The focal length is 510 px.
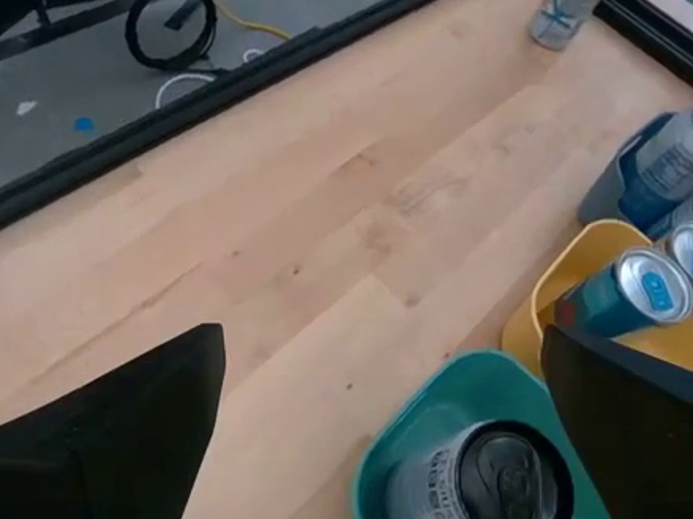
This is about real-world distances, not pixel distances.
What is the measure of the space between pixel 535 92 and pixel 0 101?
5.104 feet

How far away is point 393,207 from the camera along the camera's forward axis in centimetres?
46.6

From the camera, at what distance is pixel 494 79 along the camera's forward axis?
578mm

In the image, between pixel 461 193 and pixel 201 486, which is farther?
pixel 461 193

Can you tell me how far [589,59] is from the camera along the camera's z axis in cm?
63.5

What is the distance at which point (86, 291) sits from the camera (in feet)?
1.226

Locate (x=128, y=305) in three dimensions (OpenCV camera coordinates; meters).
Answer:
(-0.161, 0.034, 0.376)

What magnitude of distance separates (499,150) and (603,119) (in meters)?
0.158

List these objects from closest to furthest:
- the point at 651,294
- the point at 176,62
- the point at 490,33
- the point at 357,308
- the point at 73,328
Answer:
the point at 651,294 → the point at 73,328 → the point at 357,308 → the point at 490,33 → the point at 176,62

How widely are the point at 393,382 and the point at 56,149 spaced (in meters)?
1.430

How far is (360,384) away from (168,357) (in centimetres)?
31.0

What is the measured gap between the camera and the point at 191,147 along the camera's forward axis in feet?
1.476

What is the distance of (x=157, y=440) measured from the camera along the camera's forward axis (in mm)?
76

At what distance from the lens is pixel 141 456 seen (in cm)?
7.2

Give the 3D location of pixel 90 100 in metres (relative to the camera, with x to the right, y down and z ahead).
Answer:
(-0.783, -0.488, 1.550)

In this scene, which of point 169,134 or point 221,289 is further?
point 169,134

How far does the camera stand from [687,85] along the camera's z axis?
0.653 metres

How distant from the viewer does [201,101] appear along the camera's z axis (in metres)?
0.457

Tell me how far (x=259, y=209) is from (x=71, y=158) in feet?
0.501

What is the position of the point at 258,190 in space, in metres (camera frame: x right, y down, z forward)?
(-0.077, -0.060, 0.445)

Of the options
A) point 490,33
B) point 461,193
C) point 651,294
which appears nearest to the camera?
point 651,294

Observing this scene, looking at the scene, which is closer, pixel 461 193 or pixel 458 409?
pixel 458 409

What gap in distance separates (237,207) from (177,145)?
0.081 meters
